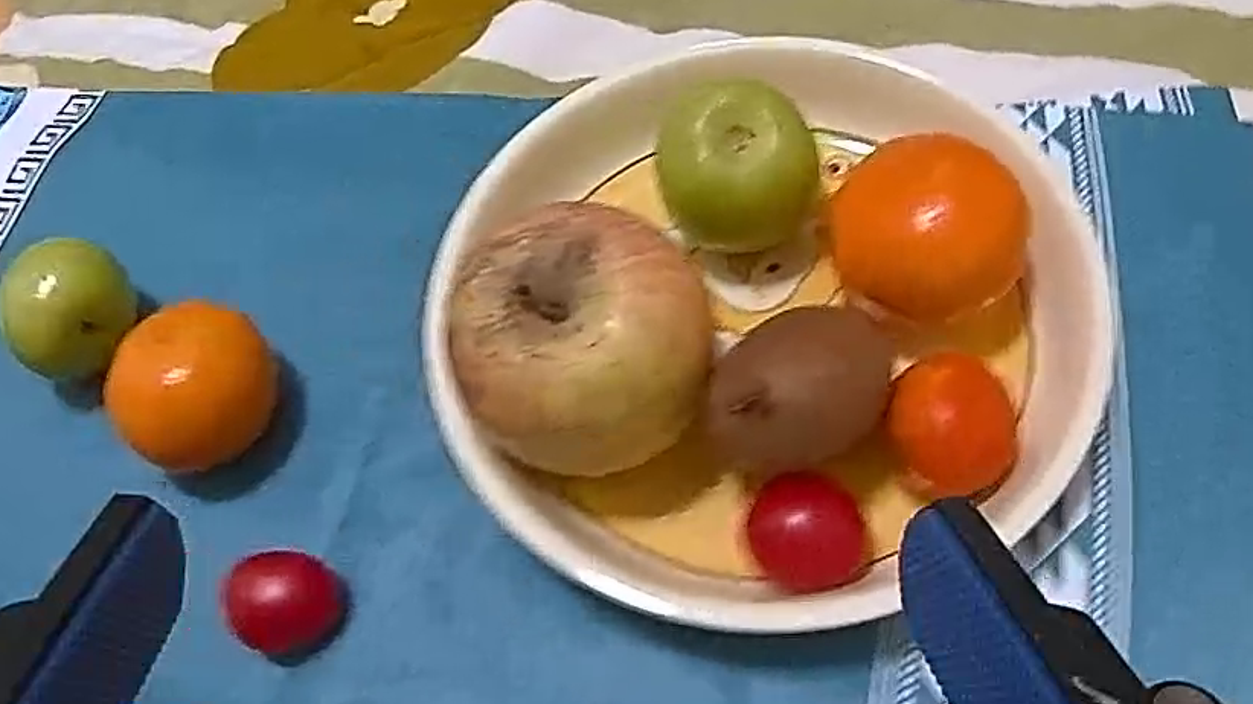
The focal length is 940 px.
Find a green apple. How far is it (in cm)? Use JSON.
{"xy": [740, 153], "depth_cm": 26.6}
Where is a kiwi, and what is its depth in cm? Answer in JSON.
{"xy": [799, 393], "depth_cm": 20.3}
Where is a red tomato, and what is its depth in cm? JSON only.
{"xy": [807, 537], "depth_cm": 21.3}
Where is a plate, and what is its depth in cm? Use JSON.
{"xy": [849, 90], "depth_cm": 30.7}
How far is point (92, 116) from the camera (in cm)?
43.9
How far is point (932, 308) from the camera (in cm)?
24.0
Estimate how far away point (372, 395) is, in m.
0.302
